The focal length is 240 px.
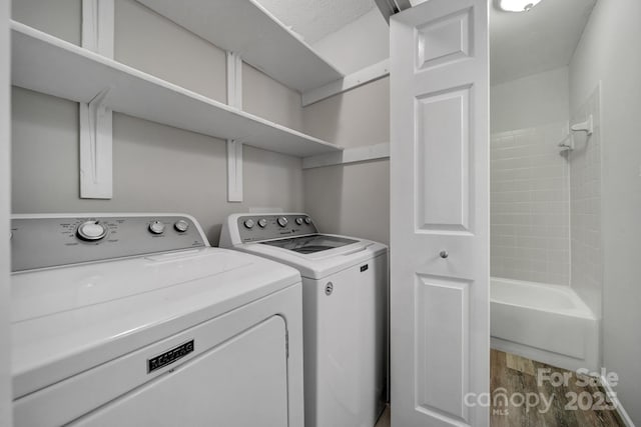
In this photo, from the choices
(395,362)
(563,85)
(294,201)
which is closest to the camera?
(395,362)

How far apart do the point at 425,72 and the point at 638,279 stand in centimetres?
153

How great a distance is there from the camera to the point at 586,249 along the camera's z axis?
199 centimetres

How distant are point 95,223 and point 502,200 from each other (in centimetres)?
348

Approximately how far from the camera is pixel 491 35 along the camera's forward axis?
2029 mm

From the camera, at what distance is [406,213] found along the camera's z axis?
3.99 ft

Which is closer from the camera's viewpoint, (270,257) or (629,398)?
(270,257)

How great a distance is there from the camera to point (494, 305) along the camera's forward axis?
2180 millimetres

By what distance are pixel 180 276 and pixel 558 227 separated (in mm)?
3328

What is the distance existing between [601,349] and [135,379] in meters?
2.75

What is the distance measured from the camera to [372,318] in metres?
1.30

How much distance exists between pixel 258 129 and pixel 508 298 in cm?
281

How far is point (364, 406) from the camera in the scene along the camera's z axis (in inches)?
49.1

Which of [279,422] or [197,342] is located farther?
[279,422]

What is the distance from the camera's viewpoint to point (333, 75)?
183 cm

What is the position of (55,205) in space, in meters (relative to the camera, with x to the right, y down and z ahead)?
(-1.06, -0.03, 0.97)

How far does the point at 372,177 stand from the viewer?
1.72 meters

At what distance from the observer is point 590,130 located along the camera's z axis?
185 centimetres

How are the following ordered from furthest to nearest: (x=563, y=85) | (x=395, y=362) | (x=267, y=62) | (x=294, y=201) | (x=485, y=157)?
(x=563, y=85), (x=294, y=201), (x=267, y=62), (x=395, y=362), (x=485, y=157)

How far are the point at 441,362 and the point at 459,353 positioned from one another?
10cm

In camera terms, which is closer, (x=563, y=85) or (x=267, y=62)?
(x=267, y=62)

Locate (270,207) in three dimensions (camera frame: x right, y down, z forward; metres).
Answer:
(-0.38, -0.05, 1.84)

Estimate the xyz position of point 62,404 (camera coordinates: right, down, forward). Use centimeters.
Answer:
(-42, 31, 40)
